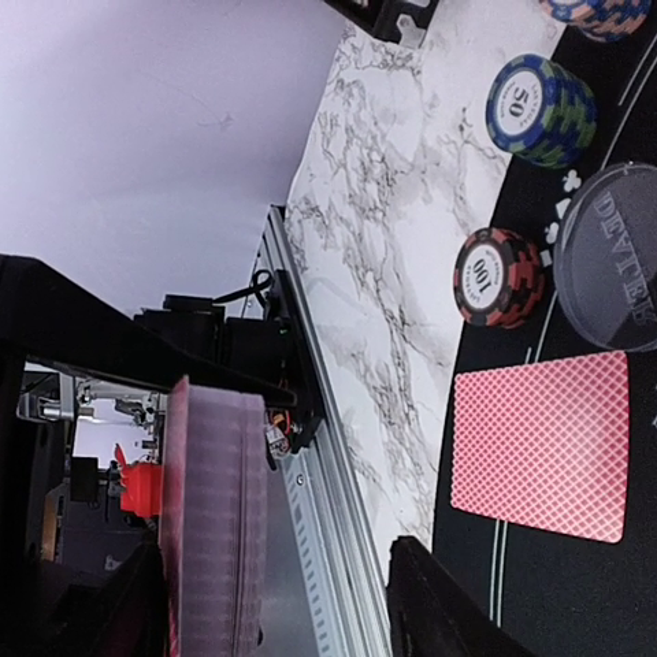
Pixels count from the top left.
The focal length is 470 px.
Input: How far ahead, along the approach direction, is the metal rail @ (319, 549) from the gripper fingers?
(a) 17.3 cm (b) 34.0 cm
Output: (a) 17.3 cm
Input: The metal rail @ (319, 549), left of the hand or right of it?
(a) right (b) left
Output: (a) right
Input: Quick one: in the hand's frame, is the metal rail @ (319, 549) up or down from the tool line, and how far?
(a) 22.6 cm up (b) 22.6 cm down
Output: (b) 22.6 cm down
